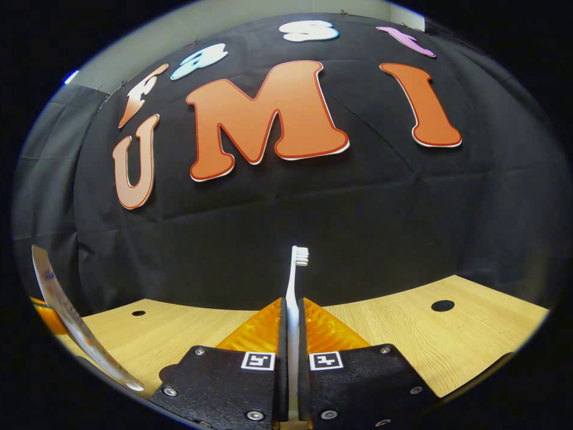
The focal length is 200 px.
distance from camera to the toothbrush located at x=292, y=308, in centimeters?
12.8
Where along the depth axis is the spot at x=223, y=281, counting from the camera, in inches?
16.9
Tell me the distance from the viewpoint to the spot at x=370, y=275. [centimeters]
37.1
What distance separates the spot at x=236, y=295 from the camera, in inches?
16.8
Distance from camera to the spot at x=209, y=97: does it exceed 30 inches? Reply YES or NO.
NO
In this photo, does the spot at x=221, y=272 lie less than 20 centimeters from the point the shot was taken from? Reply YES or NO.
NO
